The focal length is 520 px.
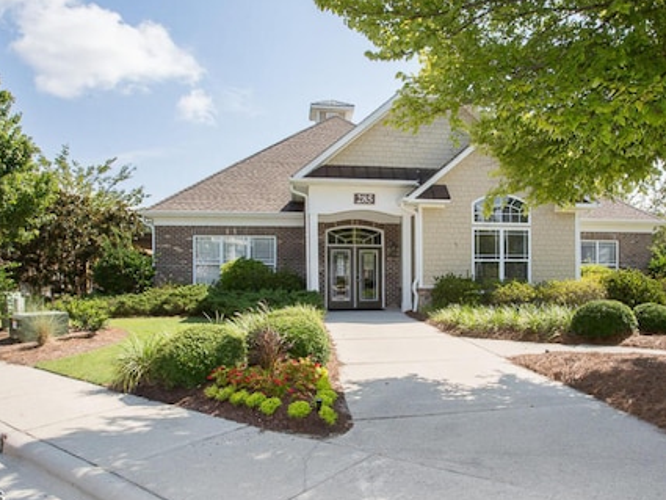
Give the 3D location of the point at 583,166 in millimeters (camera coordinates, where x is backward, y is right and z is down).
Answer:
(-7645, 3840, -1270)

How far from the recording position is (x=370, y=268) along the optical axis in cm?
1954

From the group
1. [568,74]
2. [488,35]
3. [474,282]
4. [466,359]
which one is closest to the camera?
[568,74]

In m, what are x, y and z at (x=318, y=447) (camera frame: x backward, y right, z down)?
(-5.18, -0.12, 1.92)

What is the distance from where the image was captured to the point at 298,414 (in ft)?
19.1

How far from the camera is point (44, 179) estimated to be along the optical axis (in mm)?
16066

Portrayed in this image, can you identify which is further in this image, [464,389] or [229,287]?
[229,287]

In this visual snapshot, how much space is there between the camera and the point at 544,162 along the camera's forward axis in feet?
25.9

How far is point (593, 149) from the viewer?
6.86 metres

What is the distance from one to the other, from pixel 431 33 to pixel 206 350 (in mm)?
5150

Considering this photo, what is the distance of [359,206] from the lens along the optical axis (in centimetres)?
1711

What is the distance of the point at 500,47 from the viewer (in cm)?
646

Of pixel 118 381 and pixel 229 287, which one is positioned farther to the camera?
pixel 229 287

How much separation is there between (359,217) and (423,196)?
2.51m

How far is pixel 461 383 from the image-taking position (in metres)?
7.72

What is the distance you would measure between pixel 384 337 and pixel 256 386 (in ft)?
19.1

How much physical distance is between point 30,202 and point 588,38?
15348 mm

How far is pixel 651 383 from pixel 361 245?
13.3 meters

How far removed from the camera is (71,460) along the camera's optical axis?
5112 millimetres

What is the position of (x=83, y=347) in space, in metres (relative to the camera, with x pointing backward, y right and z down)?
(-11.27, -5.00, 1.96)

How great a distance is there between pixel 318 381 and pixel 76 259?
608 inches

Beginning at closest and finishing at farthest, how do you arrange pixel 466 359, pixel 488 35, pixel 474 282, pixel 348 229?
pixel 488 35 < pixel 466 359 < pixel 474 282 < pixel 348 229
